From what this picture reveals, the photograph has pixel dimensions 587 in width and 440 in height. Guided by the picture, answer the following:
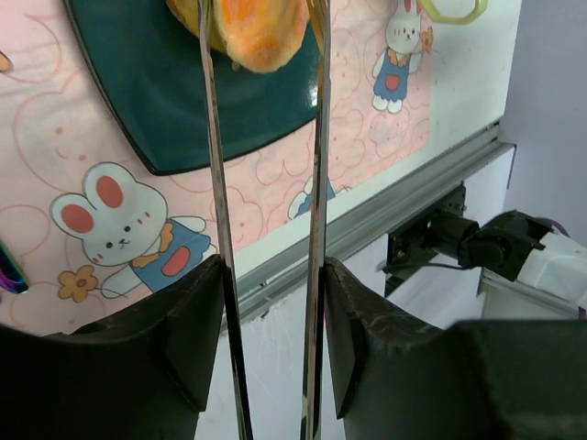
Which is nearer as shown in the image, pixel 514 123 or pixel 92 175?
pixel 92 175

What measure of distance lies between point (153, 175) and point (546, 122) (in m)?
0.682

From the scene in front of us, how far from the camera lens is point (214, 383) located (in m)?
0.363

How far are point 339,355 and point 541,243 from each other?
0.439m

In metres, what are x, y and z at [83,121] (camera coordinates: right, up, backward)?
(-0.123, 0.062, -0.217)

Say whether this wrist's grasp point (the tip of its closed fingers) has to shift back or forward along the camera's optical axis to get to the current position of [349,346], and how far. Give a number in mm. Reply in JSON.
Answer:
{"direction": "back", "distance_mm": 67}

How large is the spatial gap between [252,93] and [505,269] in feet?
1.269

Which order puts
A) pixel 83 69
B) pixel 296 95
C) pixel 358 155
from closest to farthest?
1. pixel 83 69
2. pixel 296 95
3. pixel 358 155

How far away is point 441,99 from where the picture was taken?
18.70 inches

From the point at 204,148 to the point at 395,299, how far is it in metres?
0.431

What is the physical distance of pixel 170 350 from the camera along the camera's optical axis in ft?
0.270

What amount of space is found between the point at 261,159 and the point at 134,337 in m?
0.262

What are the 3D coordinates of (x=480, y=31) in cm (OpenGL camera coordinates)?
(26.2, 26.0, -48.2)

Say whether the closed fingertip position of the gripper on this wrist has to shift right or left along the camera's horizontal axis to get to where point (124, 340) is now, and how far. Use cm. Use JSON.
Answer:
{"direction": "left", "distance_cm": 2.3}

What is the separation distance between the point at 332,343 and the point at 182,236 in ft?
0.660

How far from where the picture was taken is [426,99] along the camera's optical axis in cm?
45.2

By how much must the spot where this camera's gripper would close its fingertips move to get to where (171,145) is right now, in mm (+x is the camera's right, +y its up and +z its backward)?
(-71, 69, -89)

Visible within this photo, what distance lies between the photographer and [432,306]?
27.12 inches

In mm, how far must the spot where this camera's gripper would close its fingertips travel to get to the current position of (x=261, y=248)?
203

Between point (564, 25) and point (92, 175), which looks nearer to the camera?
point (92, 175)

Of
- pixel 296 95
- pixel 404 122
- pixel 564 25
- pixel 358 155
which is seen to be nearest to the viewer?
pixel 296 95

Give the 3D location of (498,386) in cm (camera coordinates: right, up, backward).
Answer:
(1.8, -1.4, -3.1)

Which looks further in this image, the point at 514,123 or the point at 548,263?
the point at 514,123

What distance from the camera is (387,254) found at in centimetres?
50.5

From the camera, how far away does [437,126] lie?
1.605 feet

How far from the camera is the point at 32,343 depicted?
42mm

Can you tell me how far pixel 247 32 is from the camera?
200mm
